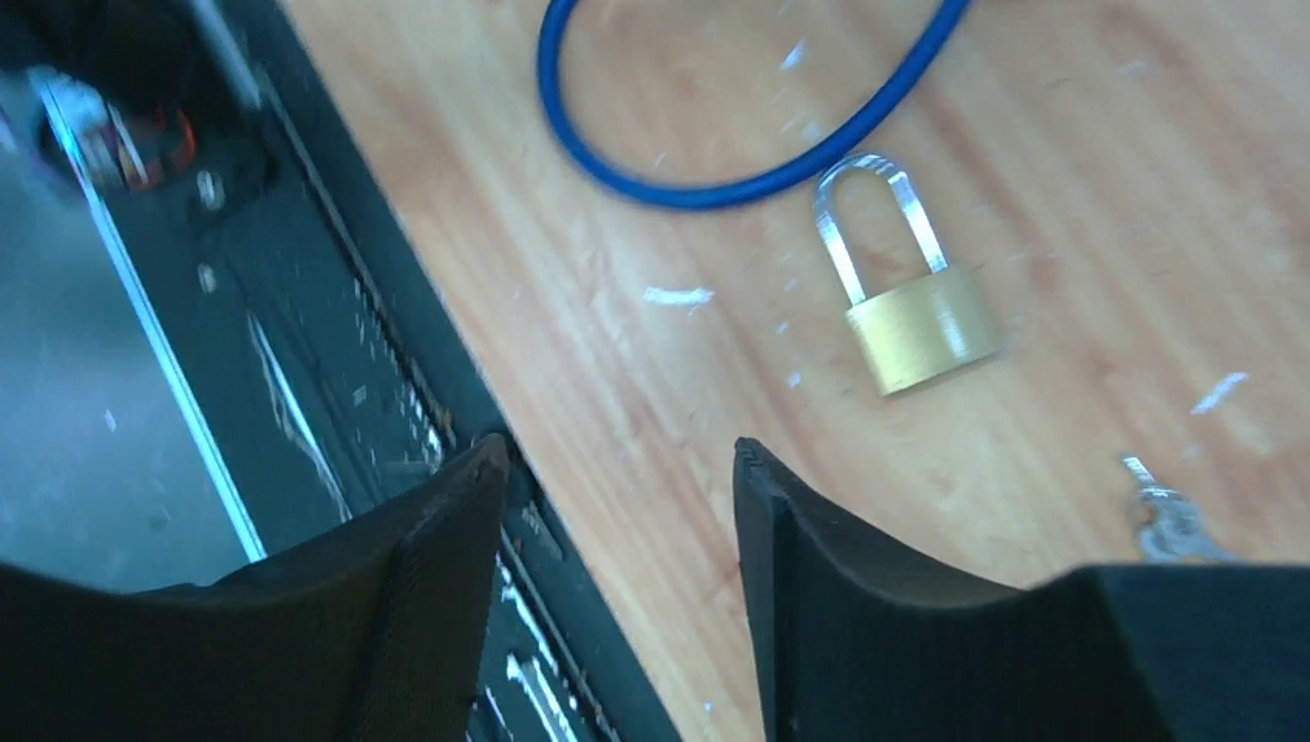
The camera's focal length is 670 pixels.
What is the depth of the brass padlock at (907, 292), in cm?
32.1
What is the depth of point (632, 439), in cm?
33.8
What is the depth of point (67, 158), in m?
0.414
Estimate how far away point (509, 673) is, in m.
0.338
